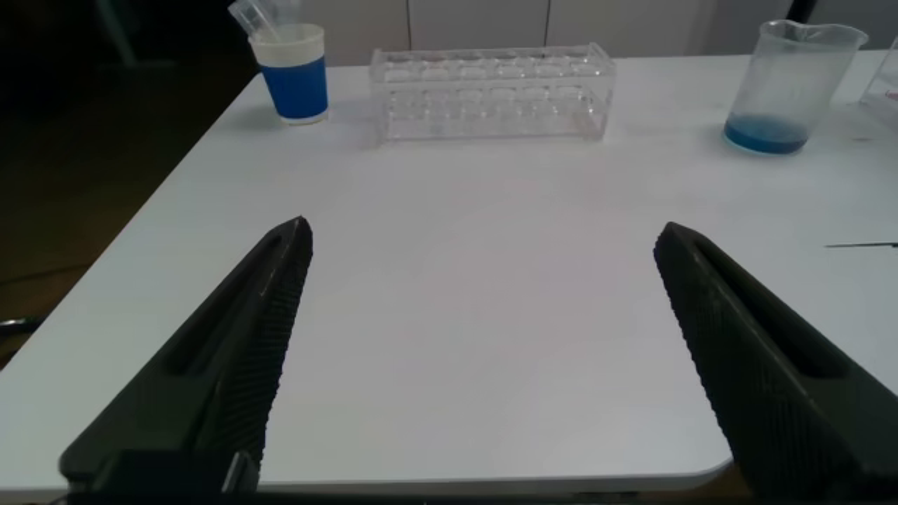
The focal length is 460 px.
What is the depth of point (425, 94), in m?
0.45
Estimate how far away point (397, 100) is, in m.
0.46
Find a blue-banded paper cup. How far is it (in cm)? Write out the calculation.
Location: (288, 56)
Edges: (265, 80), (324, 70)
Apparent span = √((324 - 265)² + (80 - 70)²) = 60 px
True span ≈ 6.3 cm
Distance = focal length × true span / apparent span = 460 × 6.3 / 60 = 48.3 cm
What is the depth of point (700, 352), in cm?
9.4
